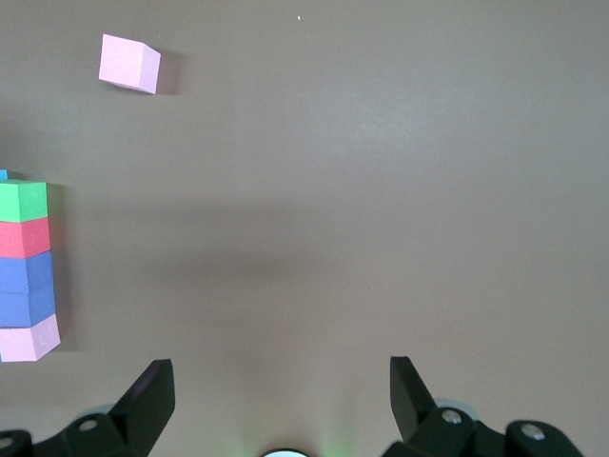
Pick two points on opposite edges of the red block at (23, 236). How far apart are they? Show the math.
True span ≈ 5.8 cm
Edges: (22, 222), (25, 257)
Span in pixels = √((25 - 22)² + (257 - 222)²) = 35 px
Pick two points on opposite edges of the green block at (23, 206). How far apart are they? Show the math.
True span ≈ 6.3 cm
Edges: (23, 181), (23, 221)
Span in pixels = 221 - 181 = 40 px
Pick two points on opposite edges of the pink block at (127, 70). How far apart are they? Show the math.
True span ≈ 6.5 cm
Edges: (124, 87), (134, 41)
Span in pixels = √((134 - 124)² + (87 - 41)²) = 47 px
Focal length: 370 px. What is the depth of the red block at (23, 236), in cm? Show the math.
Distance from the camera = focal length · true span / span in pixels = 370 · 5.8 / 35 = 61.3 cm
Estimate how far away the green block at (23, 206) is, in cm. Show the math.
Distance from the camera = focal length · true span / span in pixels = 370 · 6.3 / 40 = 58.3 cm
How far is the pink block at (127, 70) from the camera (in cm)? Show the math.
Distance from the camera = focal length · true span / span in pixels = 370 · 6.5 / 47 = 51.2 cm
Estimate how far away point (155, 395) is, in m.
0.133
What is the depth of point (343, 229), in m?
0.626
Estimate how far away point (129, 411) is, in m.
0.114
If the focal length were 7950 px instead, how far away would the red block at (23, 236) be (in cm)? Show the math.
Distance from the camera = focal length · true span / span in pixels = 7950 · 5.8 / 35 = 1317.4 cm
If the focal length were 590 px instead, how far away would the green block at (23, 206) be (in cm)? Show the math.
Distance from the camera = focal length · true span / span in pixels = 590 · 6.3 / 40 = 92.9 cm
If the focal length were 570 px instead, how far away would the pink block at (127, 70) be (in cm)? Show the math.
Distance from the camera = focal length · true span / span in pixels = 570 · 6.5 / 47 = 78.8 cm
